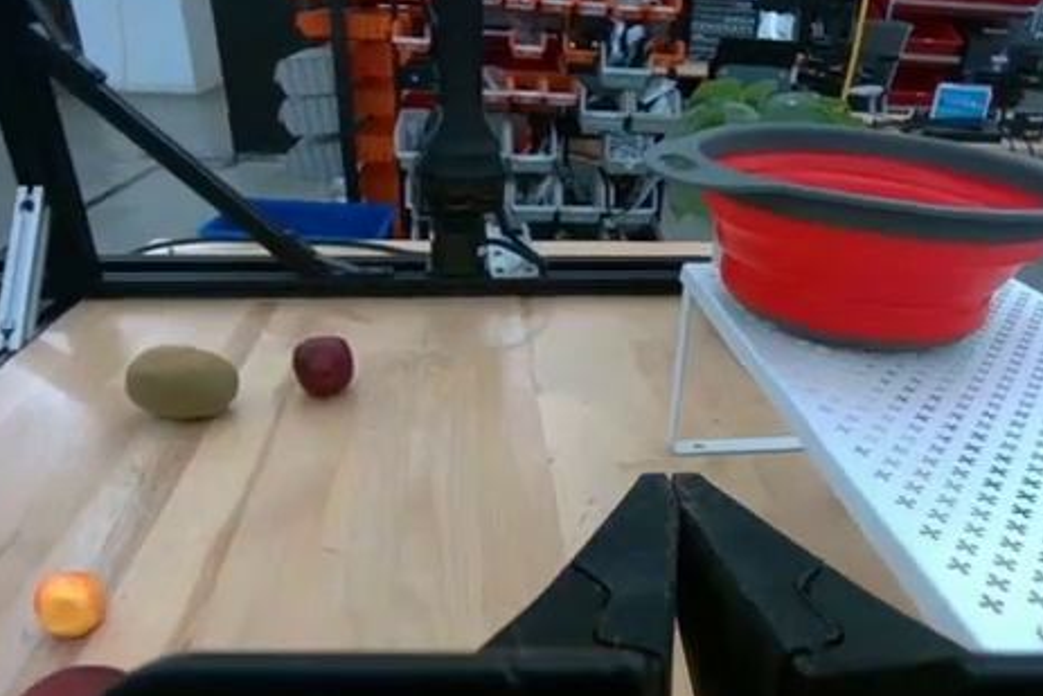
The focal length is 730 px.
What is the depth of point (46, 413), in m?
0.514
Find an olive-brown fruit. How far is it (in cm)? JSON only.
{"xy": [179, 375], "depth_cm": 49.7}
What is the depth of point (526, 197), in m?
2.383
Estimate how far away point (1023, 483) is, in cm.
26.3
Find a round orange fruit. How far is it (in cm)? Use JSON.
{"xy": [68, 600], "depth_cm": 33.7}
